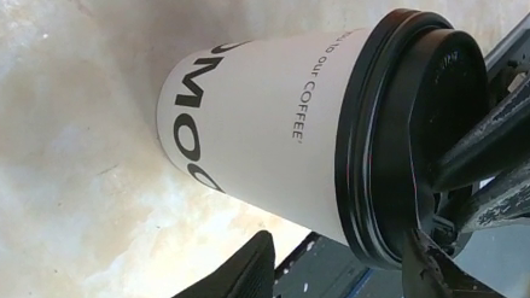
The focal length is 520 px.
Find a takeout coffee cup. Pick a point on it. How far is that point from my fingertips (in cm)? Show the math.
Where the fingertips would meet: pixel (338, 241), depth ~ 14.9 cm
Takeout coffee cup: pixel (309, 122), depth ~ 16.4 cm
Forward = object depth - fingertip depth = 16.4 - 14.9 = 1.5 cm
Right of the fingertips ~ -0.9 cm
Down from the fingertips ~ -3.5 cm
Distance = sqrt(forward**2 + right**2 + down**2) = sqrt(1.5**2 + (-0.9)**2 + (-3.5)**2) = 3.9 cm
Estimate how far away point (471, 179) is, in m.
0.166
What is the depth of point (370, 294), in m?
0.386
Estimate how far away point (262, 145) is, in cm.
17.9
